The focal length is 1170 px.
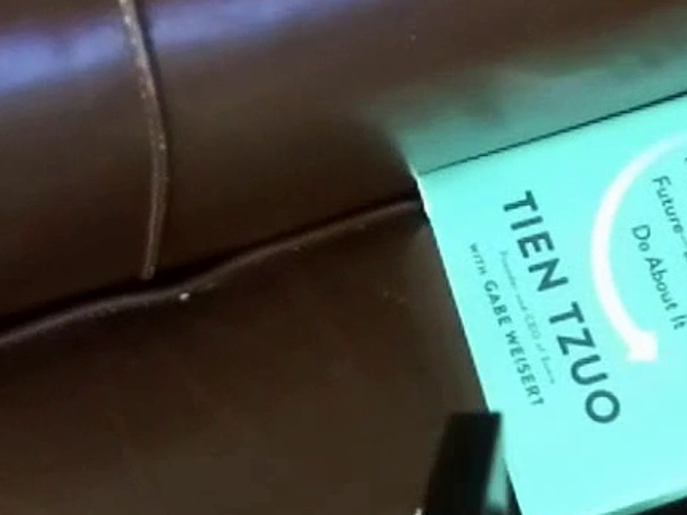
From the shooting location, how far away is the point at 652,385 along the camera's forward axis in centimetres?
43.2

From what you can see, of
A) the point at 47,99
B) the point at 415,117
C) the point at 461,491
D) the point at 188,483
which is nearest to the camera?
the point at 461,491

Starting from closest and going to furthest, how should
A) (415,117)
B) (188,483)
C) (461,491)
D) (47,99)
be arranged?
(461,491)
(47,99)
(415,117)
(188,483)

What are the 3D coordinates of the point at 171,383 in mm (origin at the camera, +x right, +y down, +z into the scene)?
(-62, 47, 456)

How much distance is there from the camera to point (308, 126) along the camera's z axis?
34.8 centimetres

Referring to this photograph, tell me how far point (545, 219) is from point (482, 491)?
0.336 m

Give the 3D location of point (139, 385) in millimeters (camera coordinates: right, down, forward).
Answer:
(-73, 48, 455)

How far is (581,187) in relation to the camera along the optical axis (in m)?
0.462

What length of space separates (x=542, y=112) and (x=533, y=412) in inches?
4.41

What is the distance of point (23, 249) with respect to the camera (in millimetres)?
373

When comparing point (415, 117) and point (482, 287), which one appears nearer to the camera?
point (415, 117)

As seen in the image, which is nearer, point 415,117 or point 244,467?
point 415,117

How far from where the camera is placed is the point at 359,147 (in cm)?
38.9

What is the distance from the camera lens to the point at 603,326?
1.451ft

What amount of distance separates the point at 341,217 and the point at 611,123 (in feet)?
0.378

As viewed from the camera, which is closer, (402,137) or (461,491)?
(461,491)

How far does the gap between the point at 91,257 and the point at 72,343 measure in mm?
65

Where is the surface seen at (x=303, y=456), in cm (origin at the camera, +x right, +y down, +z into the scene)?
(-1.4, 7.5, 44.8)

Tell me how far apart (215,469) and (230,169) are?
135mm

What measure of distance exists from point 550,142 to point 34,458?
0.226m

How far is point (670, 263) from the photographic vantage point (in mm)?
447

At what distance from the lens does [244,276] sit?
47.0 cm

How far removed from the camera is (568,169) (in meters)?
0.465
